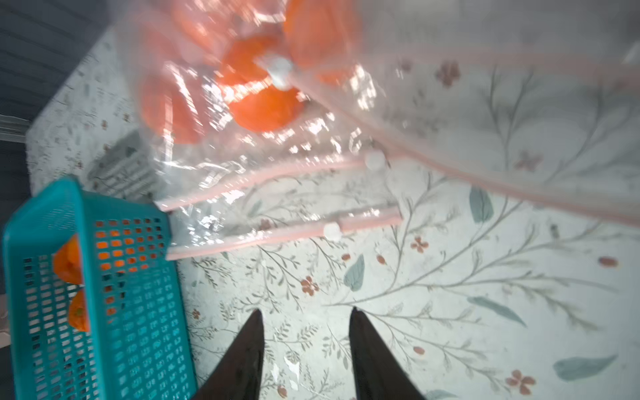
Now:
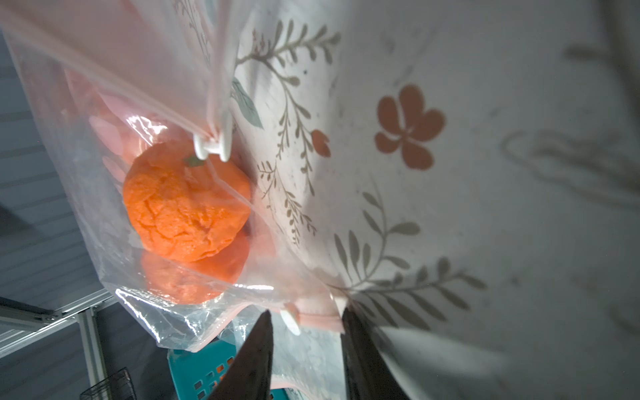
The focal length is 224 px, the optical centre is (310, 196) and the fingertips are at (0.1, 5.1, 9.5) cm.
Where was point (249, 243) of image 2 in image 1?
[301, 111]
